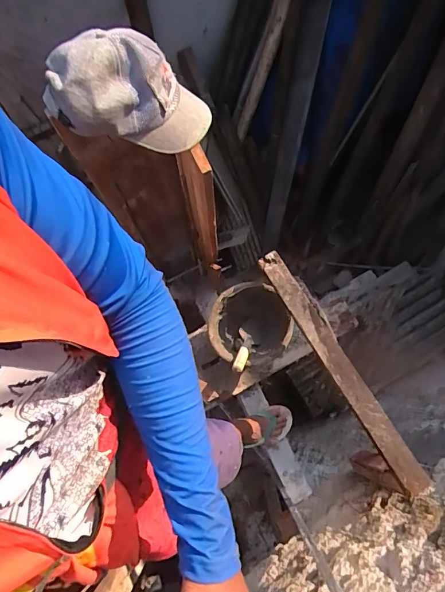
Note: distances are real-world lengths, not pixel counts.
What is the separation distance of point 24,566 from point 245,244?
272.1 centimetres

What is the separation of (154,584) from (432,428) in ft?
4.258

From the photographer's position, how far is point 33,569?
267 mm

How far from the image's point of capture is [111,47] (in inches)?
22.86

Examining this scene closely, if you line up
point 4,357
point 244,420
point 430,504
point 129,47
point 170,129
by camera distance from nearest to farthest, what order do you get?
1. point 4,357
2. point 129,47
3. point 170,129
4. point 430,504
5. point 244,420

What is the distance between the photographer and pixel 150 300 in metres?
0.373

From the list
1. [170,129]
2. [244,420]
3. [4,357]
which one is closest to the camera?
[4,357]

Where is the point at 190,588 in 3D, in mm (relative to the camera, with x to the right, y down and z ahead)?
(-27, 243, 342)

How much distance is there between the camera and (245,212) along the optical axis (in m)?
2.887

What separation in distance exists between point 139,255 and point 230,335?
0.970 metres

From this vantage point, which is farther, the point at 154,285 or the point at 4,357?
the point at 154,285

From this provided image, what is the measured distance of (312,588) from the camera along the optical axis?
813 millimetres

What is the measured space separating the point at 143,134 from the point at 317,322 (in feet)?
2.128

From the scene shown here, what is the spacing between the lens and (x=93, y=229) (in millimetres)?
313

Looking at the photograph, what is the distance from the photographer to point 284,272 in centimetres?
111.6

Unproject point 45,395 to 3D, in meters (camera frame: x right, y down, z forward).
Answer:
(-0.129, 0.073, 0.299)

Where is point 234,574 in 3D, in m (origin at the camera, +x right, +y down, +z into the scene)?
(0.011, 0.238, 0.351)

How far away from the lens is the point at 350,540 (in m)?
0.929

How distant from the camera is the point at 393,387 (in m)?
2.280

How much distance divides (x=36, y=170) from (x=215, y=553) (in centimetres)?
33.0

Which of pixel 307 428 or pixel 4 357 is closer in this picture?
pixel 4 357

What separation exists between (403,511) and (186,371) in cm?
84.2
